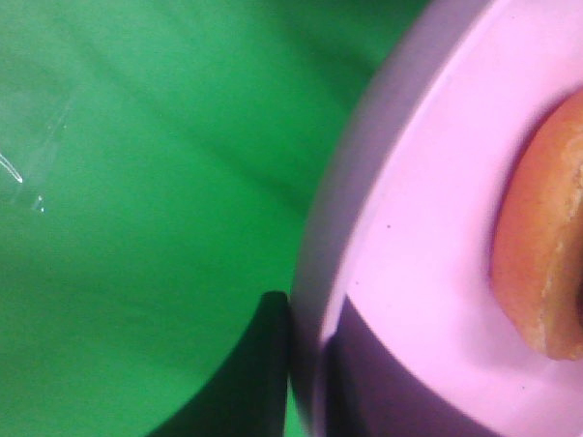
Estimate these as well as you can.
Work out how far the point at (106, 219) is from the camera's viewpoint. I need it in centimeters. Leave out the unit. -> 22.0
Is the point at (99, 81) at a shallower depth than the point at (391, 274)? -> no
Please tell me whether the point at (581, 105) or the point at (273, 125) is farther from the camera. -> point at (273, 125)
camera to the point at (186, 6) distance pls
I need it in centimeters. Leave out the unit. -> 20.8
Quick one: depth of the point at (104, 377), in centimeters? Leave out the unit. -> 25.1
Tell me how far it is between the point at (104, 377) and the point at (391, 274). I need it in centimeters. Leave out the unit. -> 18.2
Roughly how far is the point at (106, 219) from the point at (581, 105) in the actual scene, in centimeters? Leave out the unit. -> 18.8
